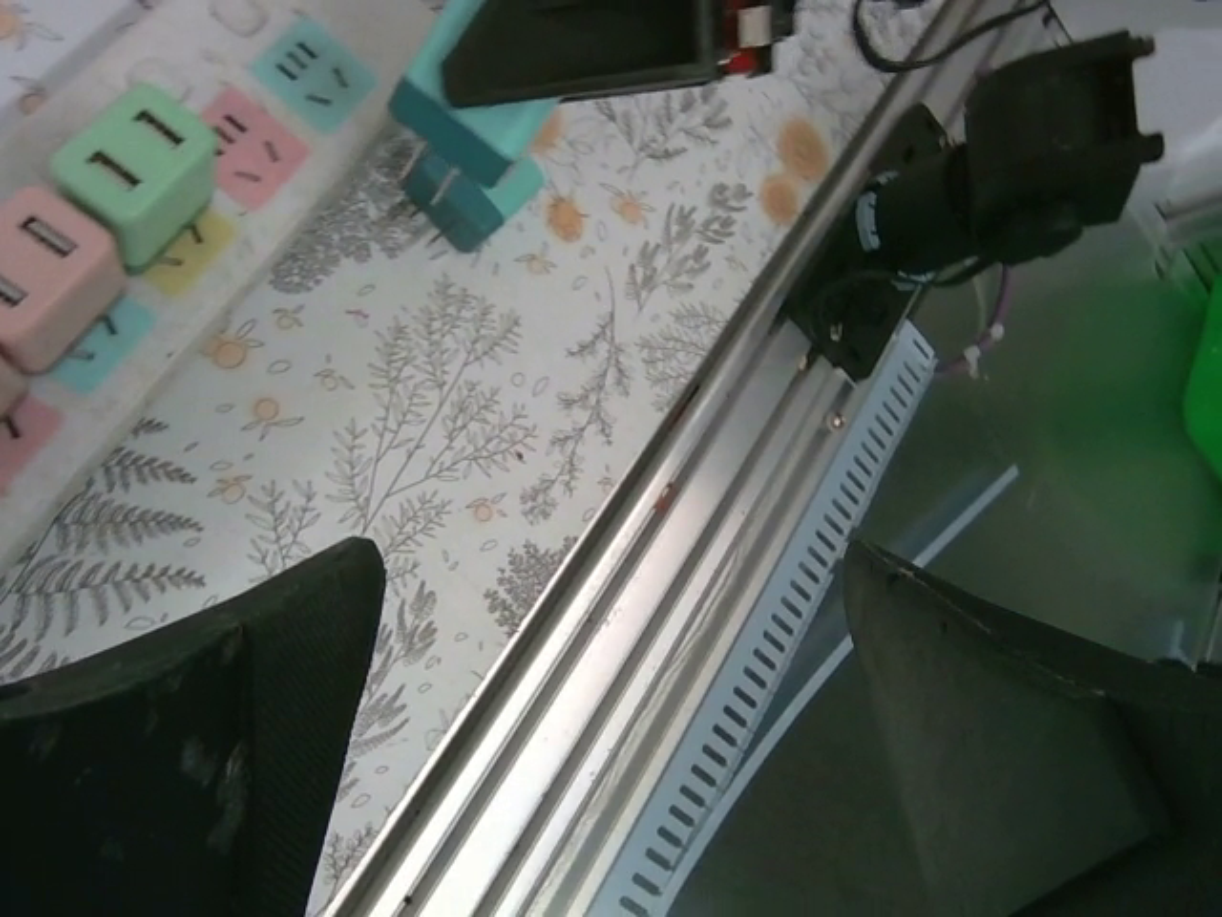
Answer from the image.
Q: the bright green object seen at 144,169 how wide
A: 0.041 m
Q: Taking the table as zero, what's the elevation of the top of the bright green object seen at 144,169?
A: 0.077 m
